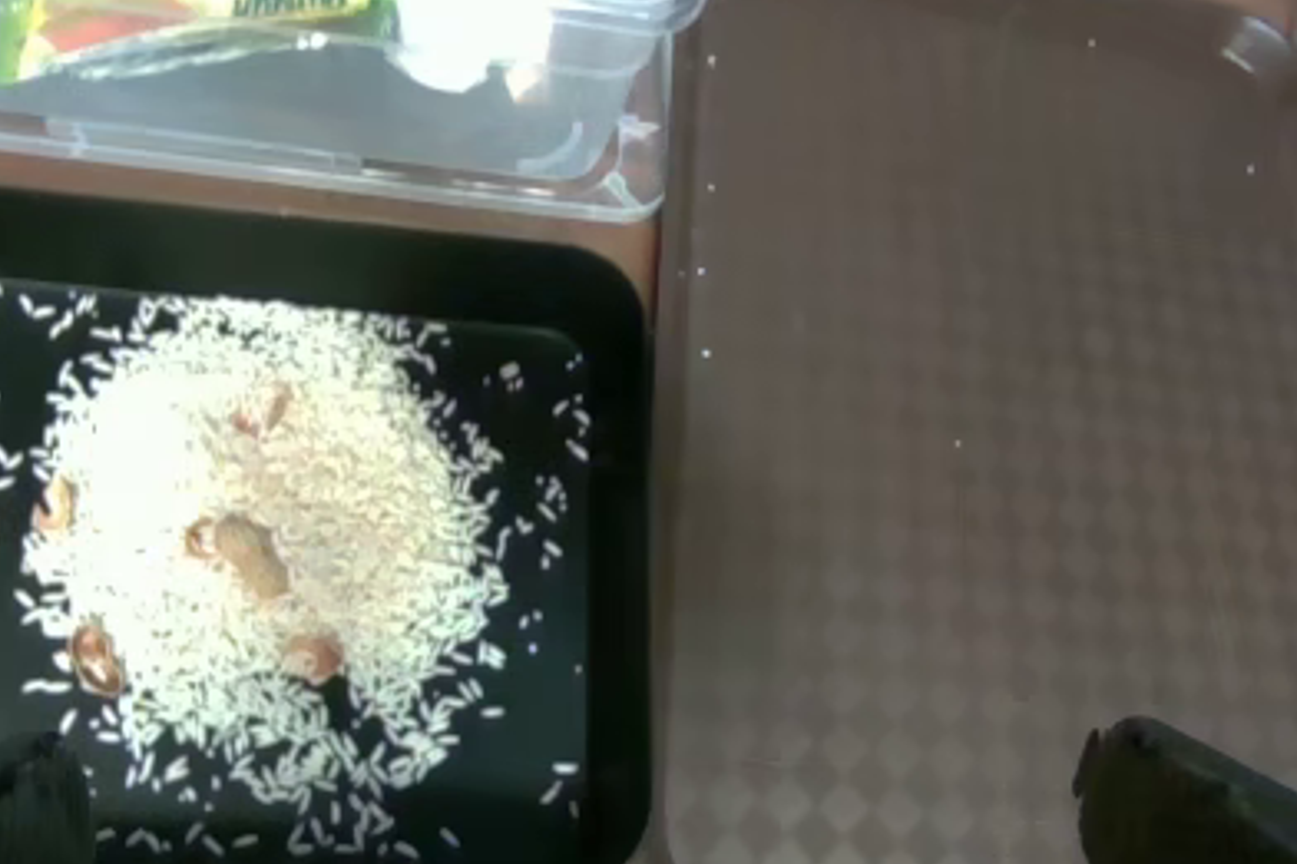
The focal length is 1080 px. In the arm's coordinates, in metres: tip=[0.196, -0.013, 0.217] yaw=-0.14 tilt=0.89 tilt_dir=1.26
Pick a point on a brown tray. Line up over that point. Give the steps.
Brown tray: at (1050, 511)
Where the gripper would land: (408, 849)
Offset right in the image ≈ 0.216 m
Offset up in the image ≈ 0.111 m
Image right, in the arm's axes = (cos(yaw), sin(yaw)) = (cos(-0.14), sin(-0.14)) = (0.990, -0.140)
Image up, in the arm's axes = (-sin(yaw), cos(yaw)) = (0.140, 0.990)
Move = offset right × image right + offset up × image up = 0.216 × (0.990, -0.140) + 0.111 × (0.140, 0.990) = (0.229, 0.080) m
New position = tip + move = (0.196, -0.013) + (0.229, 0.080) = (0.425, 0.067) m
Distance to move = √(0.229² + 0.080²) = 0.243 m
Lined up already (within 0.02 m)? 0.243 ≥ 0.02, so no
